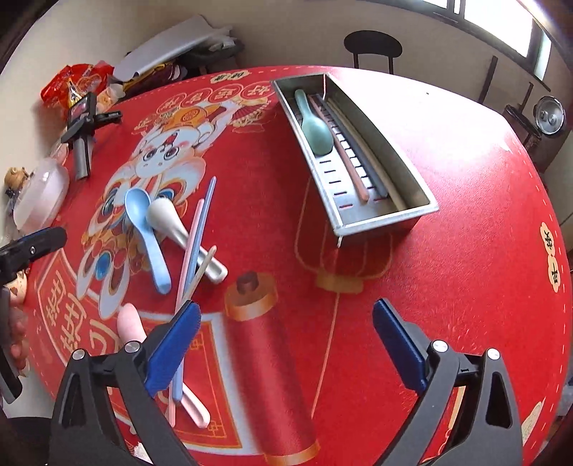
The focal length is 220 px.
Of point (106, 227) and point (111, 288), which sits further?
point (106, 227)

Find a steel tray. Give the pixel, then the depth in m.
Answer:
(380, 219), 0.155 m

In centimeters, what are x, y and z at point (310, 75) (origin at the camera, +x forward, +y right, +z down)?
(28.1, 4.1, -26.0)

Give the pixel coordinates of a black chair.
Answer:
(372, 47)

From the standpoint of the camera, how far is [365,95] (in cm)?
30.9

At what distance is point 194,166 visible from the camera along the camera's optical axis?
266mm

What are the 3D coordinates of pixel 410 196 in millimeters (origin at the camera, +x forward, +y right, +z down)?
(183, 120, -40)

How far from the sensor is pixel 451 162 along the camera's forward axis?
0.224 meters

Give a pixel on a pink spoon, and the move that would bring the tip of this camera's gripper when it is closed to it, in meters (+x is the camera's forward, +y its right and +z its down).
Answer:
[130, 323], offset (0.033, -0.150, 0.045)

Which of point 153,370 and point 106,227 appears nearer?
point 153,370

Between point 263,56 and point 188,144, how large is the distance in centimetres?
104.3

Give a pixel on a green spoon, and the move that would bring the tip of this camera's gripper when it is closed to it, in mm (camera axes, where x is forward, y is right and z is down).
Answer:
(316,130), offset (113, 37, -167)

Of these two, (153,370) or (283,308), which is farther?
(283,308)

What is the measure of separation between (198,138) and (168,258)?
0.195 m

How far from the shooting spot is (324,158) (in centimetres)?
24.1

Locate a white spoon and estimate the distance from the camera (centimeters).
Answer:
(172, 222), 20.6 centimeters

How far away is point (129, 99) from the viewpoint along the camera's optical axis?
50.8 cm

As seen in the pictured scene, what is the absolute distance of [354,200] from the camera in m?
0.211

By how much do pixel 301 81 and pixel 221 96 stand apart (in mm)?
169

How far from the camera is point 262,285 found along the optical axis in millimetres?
185

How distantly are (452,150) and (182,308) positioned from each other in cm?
36.6

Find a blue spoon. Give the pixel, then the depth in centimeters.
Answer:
(143,224), 21.4 centimeters

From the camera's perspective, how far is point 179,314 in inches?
3.75
